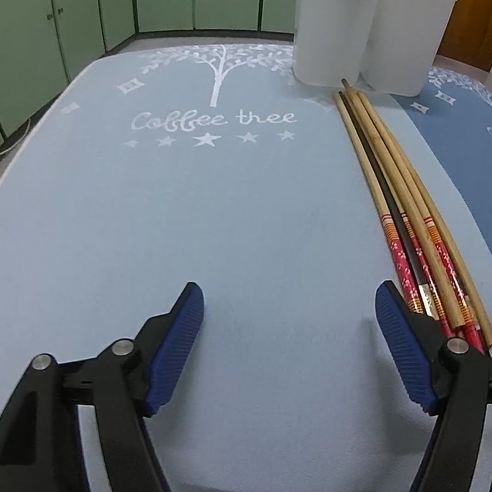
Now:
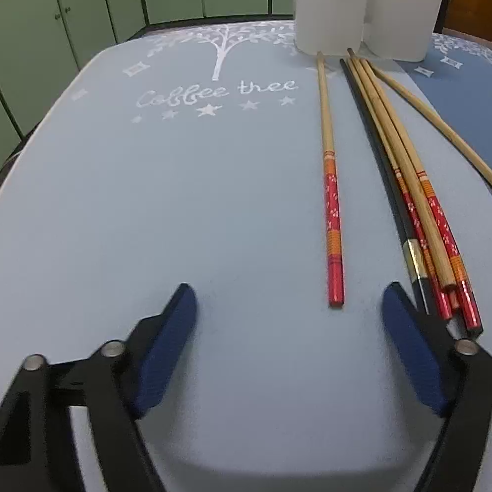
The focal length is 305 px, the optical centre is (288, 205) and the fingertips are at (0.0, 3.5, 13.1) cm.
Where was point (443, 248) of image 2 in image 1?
[452, 293]
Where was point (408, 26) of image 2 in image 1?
[409, 62]
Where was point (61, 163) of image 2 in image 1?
[52, 182]
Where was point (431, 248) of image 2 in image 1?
[441, 292]
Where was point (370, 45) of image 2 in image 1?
[367, 78]
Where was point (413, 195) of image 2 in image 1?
[421, 240]
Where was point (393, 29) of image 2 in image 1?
[393, 64]
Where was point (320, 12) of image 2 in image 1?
[322, 44]
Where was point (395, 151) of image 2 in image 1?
[399, 194]
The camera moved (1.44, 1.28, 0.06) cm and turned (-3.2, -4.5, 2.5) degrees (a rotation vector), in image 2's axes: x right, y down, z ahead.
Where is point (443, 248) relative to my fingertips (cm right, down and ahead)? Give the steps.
Match in image 1: (452, 293)
Lens distortion: too large to triangulate
Depth ≈ 12.8 cm
Right of the camera ≈ 7.2 cm
Down from the camera ≈ 2.0 cm
Offset = (right, down, depth) − fingertips = (7.2, 2.0, 12.8) − (0.0, 3.5, 13.1) = (7.2, -1.5, -0.3) cm
Between the fingers? no
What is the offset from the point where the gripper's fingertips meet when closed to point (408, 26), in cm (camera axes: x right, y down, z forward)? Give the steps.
Match in image 1: (409, 62)
Lens distortion: too large to triangulate
Depth ≈ 24.5 cm
Right of the camera ≈ 11.8 cm
Down from the camera ≈ -17.6 cm
Offset = (right, down, depth) − fingertips = (11.8, -17.6, 24.5) − (0.0, 3.5, 13.1) = (11.8, -21.1, 11.4) cm
Between the fingers? no
